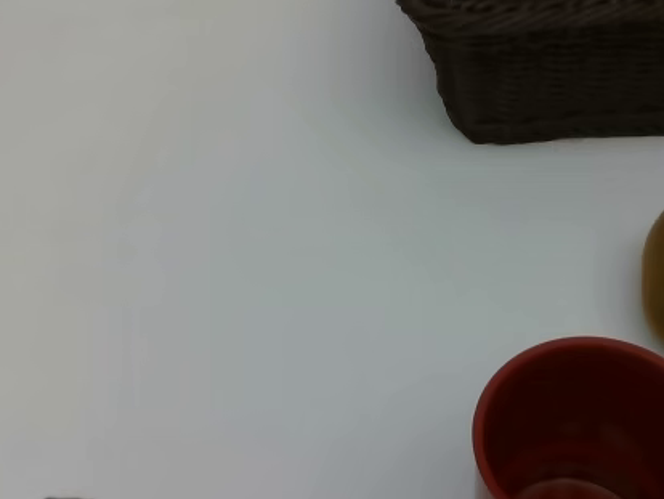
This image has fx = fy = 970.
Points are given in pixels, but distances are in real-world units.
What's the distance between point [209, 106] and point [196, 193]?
around 0.074 meters
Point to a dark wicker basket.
[642, 40]
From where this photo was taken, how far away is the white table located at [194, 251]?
around 0.515 meters
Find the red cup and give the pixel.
[602, 491]
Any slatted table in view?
no
